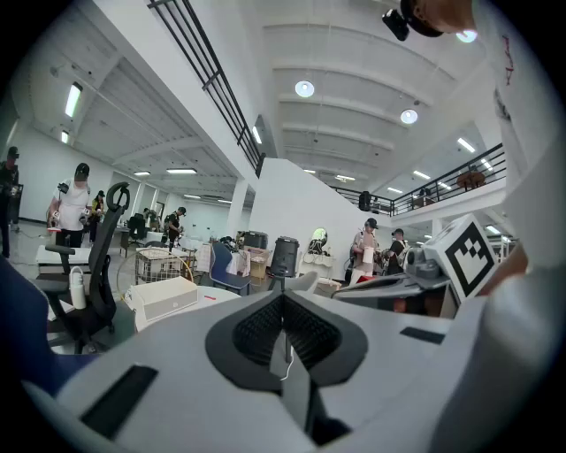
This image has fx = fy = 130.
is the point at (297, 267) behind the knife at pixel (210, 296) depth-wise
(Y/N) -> Y
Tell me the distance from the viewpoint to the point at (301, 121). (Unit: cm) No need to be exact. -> About 501 cm.
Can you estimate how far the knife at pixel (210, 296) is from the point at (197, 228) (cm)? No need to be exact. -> Around 602 cm.
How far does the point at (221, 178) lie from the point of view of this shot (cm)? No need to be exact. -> It's roughly 401 cm from the lens.
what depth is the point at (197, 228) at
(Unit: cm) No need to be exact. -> Estimated at 549 cm.
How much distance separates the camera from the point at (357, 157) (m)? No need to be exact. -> Its depth is about 6.34 m.
